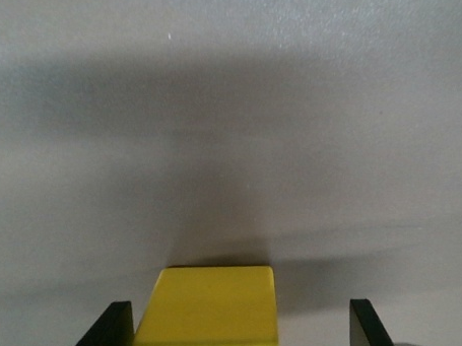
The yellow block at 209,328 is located 0.033 m from the end effector's fingertips.
